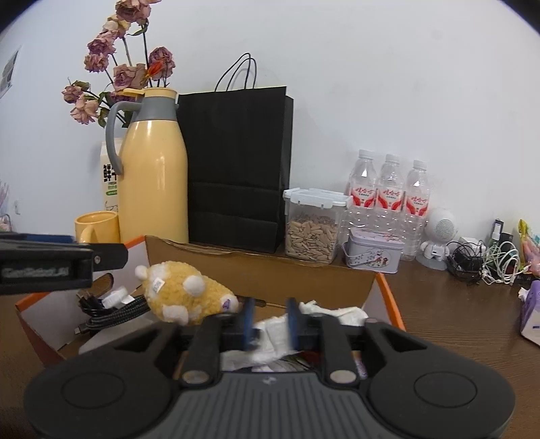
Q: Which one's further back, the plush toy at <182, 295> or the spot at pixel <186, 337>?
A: The plush toy at <182, 295>.
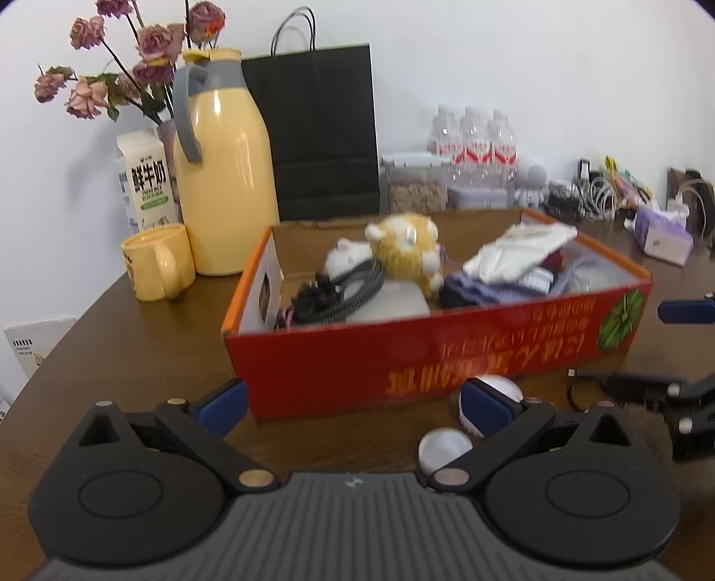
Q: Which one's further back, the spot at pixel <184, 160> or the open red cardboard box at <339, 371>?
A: The spot at pixel <184, 160>.
